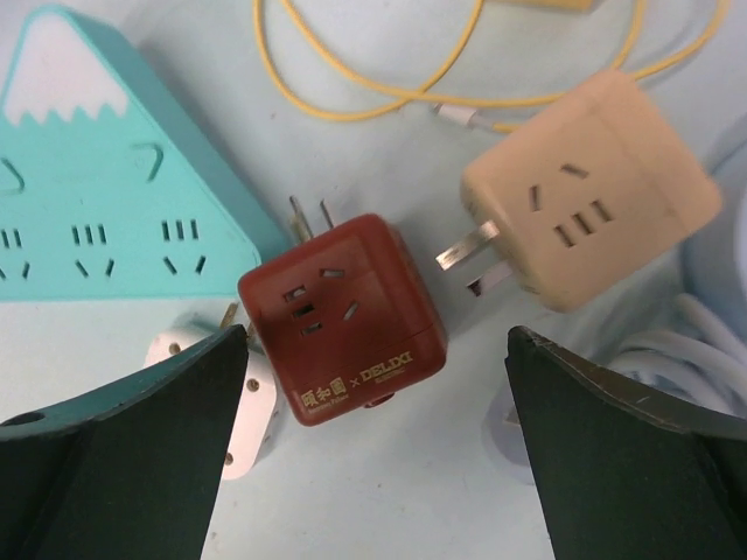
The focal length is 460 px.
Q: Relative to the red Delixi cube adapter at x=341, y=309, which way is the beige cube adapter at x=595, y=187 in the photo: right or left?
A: right
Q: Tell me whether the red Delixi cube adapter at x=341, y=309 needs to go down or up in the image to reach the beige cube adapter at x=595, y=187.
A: up
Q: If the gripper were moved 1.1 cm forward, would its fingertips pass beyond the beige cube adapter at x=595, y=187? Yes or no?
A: no
